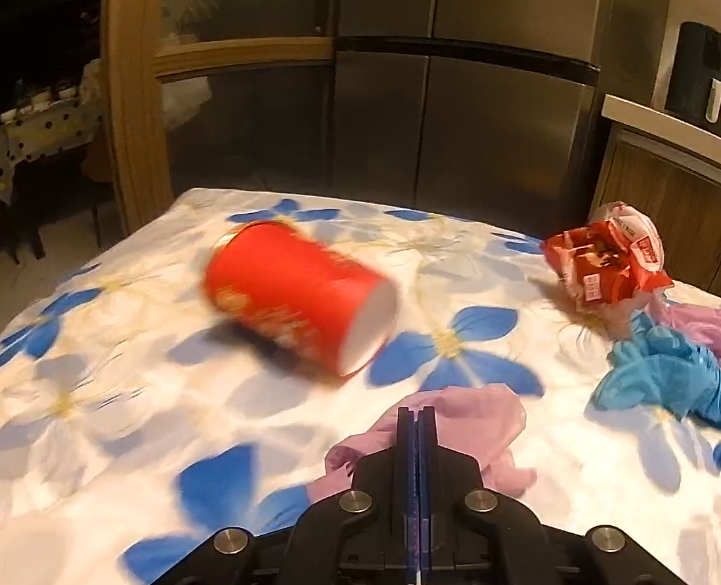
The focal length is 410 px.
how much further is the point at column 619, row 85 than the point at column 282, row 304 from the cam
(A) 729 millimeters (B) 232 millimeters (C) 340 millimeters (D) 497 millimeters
D
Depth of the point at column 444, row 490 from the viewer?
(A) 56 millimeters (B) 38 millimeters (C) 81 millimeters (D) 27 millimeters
C
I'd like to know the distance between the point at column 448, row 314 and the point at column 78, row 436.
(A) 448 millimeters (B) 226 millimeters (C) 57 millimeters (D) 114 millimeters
B
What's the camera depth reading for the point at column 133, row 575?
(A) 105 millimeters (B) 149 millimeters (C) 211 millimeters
A
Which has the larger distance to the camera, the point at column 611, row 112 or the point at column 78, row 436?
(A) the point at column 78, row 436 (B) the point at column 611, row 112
B
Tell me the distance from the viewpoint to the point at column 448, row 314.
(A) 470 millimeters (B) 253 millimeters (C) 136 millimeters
B
